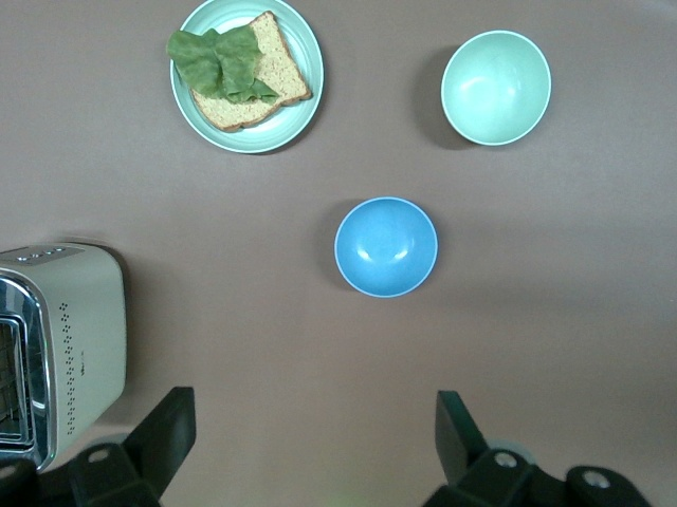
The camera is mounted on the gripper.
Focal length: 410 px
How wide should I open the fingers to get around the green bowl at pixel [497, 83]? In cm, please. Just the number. 13.4
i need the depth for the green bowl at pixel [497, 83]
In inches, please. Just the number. 21.2
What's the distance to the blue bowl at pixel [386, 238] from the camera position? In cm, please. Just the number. 57.6
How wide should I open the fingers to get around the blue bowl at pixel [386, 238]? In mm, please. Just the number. 136
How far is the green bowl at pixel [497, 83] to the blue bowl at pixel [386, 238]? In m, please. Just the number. 0.251
